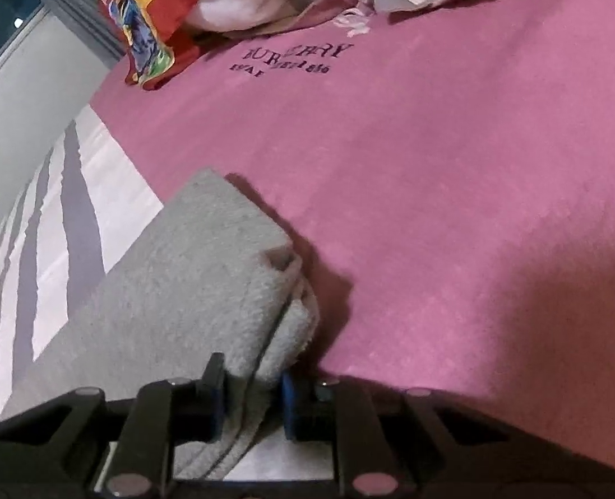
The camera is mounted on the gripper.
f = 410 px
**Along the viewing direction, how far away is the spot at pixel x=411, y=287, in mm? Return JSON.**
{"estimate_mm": 141}

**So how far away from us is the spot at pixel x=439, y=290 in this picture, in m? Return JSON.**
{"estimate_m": 0.133}

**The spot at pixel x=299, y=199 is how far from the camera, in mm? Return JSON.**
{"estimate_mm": 202}

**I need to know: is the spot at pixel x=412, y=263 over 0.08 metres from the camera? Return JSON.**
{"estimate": true}

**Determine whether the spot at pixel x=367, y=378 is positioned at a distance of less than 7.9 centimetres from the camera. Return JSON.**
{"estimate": false}

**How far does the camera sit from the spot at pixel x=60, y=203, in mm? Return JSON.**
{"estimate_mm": 498}

